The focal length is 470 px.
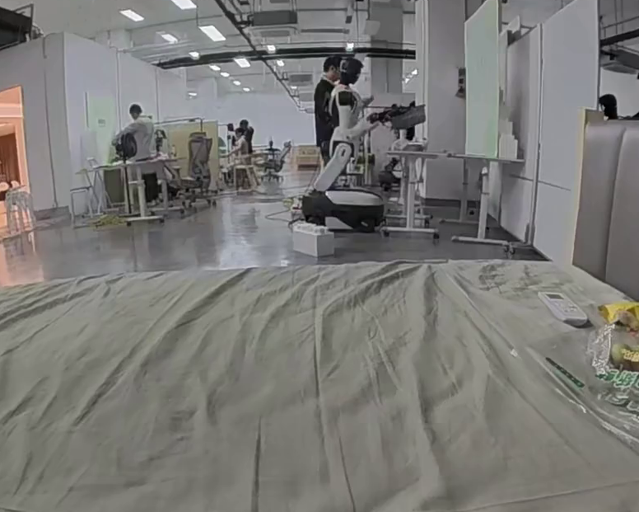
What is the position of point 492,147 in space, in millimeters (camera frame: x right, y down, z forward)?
(1396, -946, 3691)

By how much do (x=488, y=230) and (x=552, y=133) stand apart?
52.54 inches

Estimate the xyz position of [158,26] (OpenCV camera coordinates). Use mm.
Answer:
(-2572, -3879, 6999)

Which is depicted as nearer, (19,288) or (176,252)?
(19,288)

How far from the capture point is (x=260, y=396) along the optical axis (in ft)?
1.57

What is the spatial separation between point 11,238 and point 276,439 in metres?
6.52

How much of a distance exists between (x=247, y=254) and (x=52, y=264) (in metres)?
1.92

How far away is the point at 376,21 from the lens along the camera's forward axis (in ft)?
22.48

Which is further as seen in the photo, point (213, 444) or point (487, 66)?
point (487, 66)

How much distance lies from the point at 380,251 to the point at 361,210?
720 millimetres

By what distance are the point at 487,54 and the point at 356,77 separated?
116.5cm

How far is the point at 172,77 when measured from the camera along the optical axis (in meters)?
7.10

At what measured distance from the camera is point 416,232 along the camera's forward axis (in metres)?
3.96

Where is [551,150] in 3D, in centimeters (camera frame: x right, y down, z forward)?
(156.8, -79.5, 297.5)

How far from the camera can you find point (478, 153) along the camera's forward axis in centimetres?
395.3

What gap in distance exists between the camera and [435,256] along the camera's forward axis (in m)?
3.34

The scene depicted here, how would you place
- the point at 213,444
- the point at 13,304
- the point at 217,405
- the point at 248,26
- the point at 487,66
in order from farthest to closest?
the point at 248,26
the point at 487,66
the point at 13,304
the point at 217,405
the point at 213,444

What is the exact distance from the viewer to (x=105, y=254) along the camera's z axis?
4.05 meters

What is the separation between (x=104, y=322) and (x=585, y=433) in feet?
2.32

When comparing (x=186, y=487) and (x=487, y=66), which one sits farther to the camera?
(x=487, y=66)

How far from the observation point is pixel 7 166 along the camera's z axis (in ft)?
21.45

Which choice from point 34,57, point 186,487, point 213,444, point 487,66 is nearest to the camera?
point 186,487

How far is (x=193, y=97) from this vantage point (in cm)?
713.5
